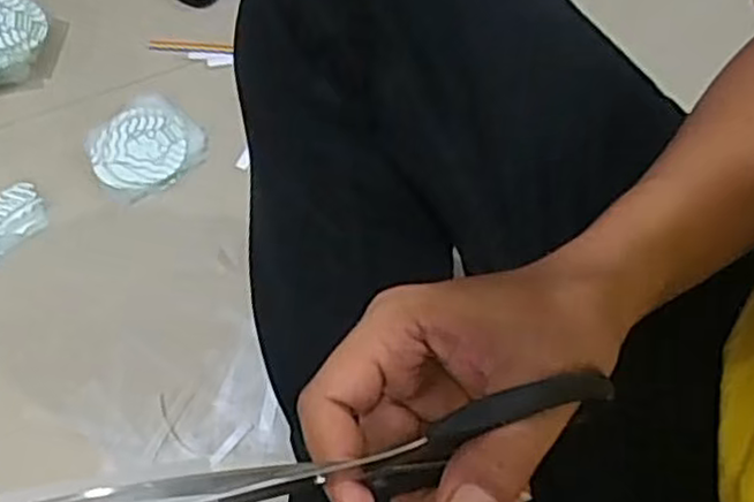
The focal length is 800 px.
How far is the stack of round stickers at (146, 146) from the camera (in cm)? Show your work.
Edges: (99, 183), (188, 116)
True size ≈ 9.7 cm
Apparent size = sqrt((188 - 99)^2 + (183 - 116)^2) = 111 px
Depth = focal length * true size / apparent size = 800 * 9.7 / 111 = 69.9 cm
